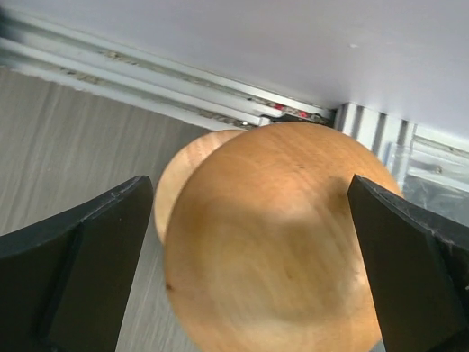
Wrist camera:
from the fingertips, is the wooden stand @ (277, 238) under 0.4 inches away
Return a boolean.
false
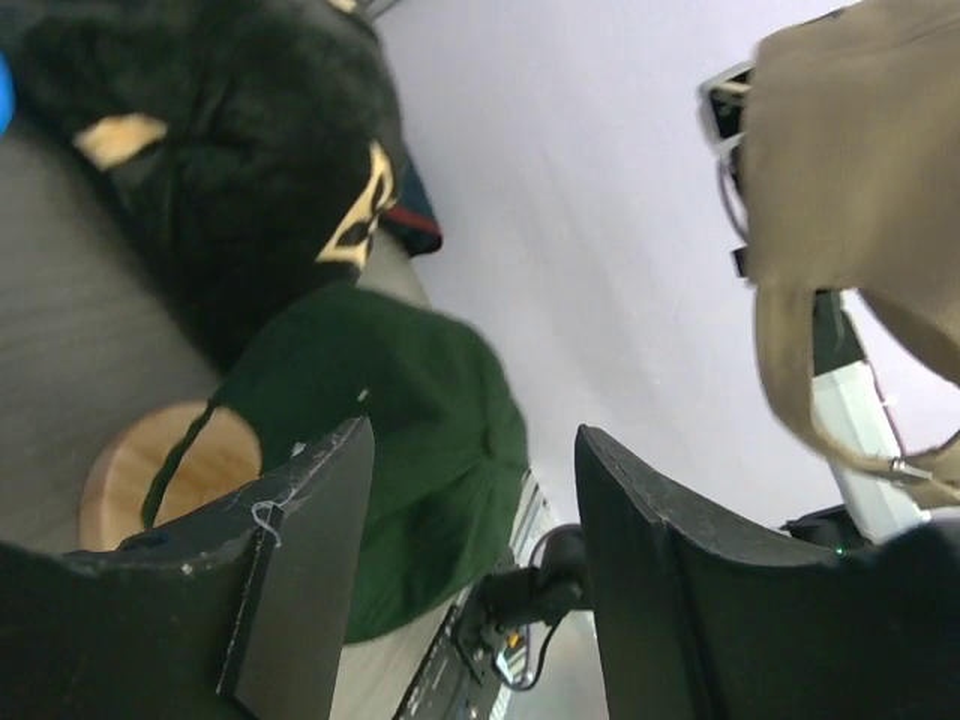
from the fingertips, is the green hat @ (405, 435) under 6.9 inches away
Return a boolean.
true
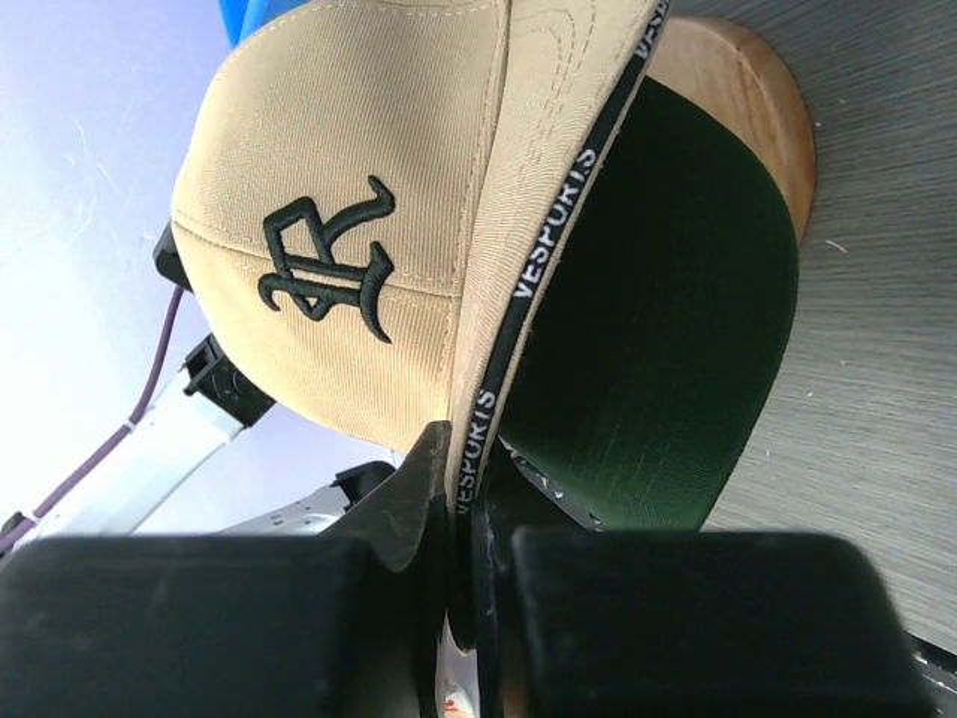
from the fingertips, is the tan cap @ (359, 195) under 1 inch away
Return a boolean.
false
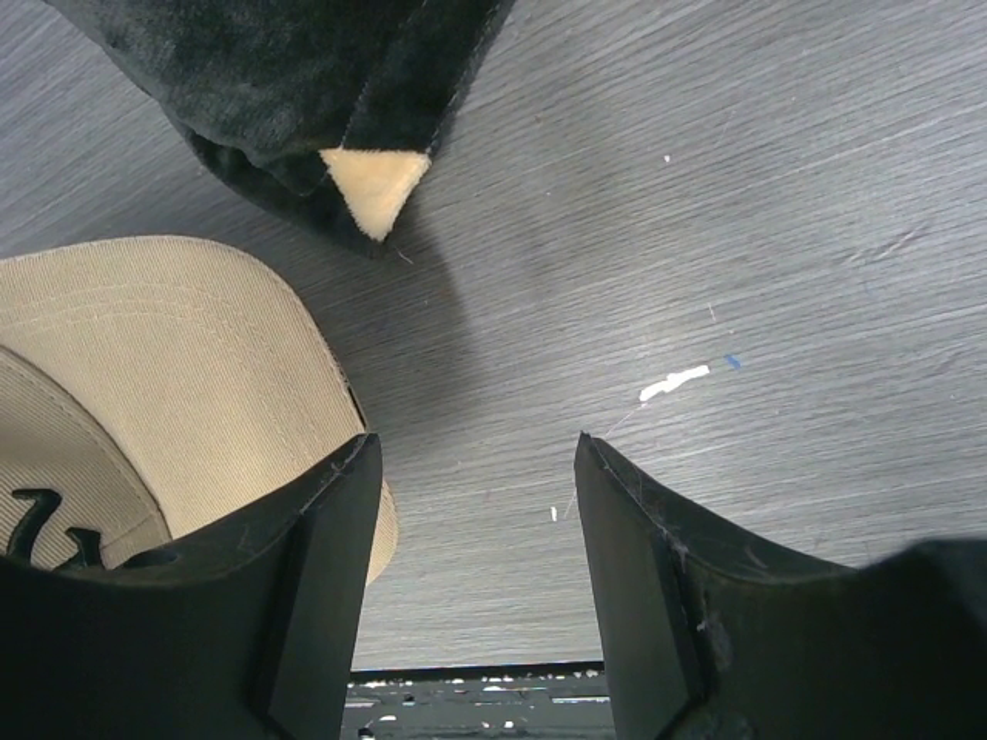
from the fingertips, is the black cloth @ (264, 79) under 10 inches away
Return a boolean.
true
